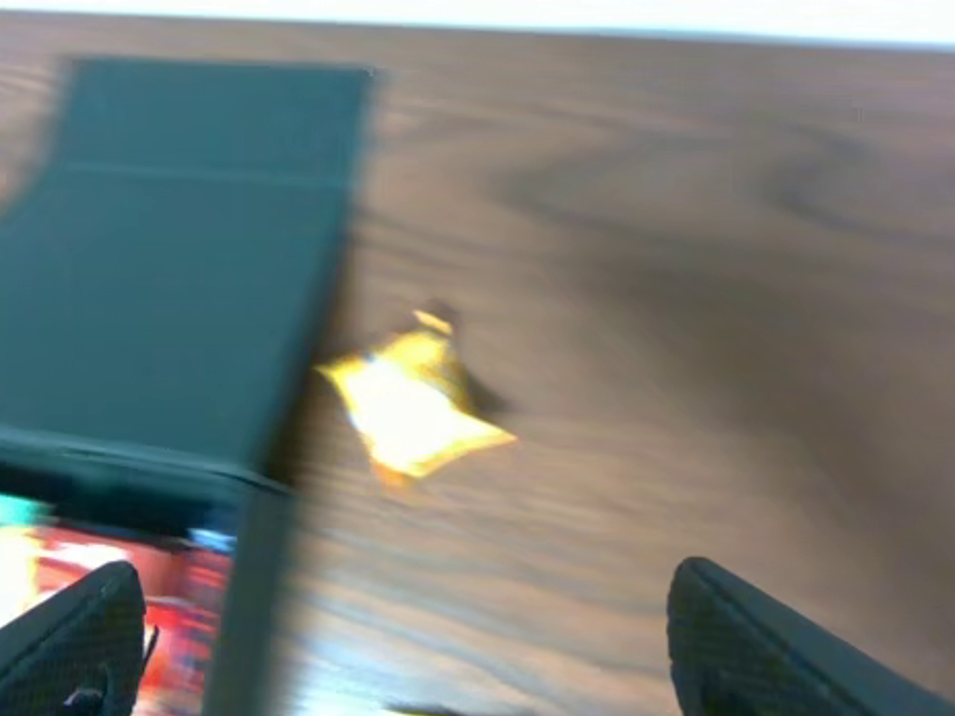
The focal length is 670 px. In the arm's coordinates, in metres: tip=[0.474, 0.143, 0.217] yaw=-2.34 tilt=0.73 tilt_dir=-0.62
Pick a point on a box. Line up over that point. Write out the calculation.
Box: pixel (79, 380)
Where the gripper would land: (462, 582)
Offset right in the picture ~ -0.156 m
Offset up in the picture ~ 0.081 m
Picture right, in the arm's axes = (cos(yaw), sin(yaw)) = (cos(-2.34), sin(-2.34)) = (-0.696, -0.718)
Picture up, in the arm's axes = (-sin(yaw), cos(yaw)) = (0.718, -0.696)
Move = offset right * picture right + offset up * picture up = -0.156 * (-0.696, -0.718) + 0.081 * (0.718, -0.696) = (0.167, 0.056) m
Target = tip + move = (0.474, 0.143) + (0.167, 0.056) = (0.641, 0.199) m
Length of the move = sqrt(0.167**2 + 0.056**2) = 0.176 m
Lined up before the move (within 0.02 m)? 0.176 >= 0.02, so no
